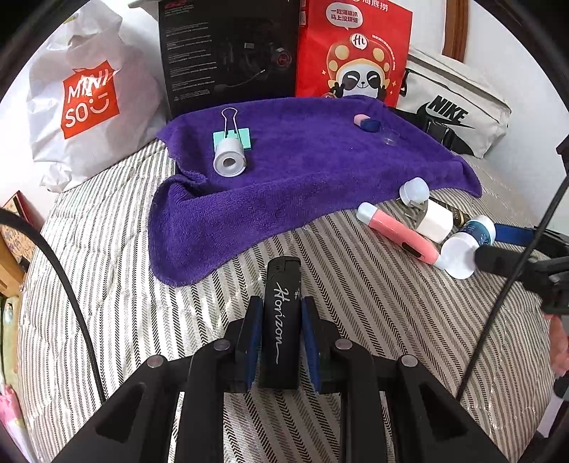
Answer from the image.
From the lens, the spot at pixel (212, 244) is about 13.6 cm away.
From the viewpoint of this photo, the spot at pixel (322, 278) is 14.0 cm away.
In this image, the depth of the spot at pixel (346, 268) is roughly 14.5 cm.
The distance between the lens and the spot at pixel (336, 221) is 17.0 cm.
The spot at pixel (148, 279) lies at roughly 13.4 cm from the camera.
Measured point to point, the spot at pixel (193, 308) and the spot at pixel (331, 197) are 12.3 cm apart.
